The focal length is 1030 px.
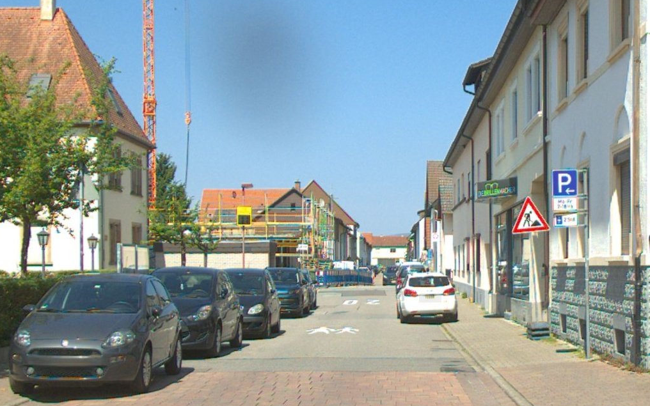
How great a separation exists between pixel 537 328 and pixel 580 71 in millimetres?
5444

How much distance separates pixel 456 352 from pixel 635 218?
6242 mm

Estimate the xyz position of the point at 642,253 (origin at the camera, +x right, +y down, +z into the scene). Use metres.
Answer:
(4.39, 0.66, 13.97)

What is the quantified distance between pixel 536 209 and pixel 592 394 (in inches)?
542

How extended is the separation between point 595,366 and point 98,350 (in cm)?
729

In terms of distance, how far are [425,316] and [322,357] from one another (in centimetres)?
1345

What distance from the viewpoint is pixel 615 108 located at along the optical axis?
52.6 ft

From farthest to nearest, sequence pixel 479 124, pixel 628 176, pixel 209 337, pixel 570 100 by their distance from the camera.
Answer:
1. pixel 479 124
2. pixel 570 100
3. pixel 209 337
4. pixel 628 176

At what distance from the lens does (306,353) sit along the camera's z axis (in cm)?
1979

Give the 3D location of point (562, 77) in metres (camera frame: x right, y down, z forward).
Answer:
(4.95, -2.52, 21.36)

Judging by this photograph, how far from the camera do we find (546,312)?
22.5 m

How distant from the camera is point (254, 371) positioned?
55.4 ft

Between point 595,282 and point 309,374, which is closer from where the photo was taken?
point 309,374

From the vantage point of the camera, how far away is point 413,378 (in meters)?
15.4

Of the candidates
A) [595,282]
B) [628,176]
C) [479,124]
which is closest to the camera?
[628,176]

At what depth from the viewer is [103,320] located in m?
13.6

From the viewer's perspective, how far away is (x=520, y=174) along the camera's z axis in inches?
1113

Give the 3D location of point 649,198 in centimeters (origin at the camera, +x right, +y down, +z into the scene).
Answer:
(444, -7, 1382)

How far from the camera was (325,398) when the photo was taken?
1273 cm

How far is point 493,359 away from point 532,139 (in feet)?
29.1

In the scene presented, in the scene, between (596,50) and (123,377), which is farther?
(596,50)

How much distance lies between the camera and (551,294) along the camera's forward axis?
2254cm

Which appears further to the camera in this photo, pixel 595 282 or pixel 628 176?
pixel 595 282
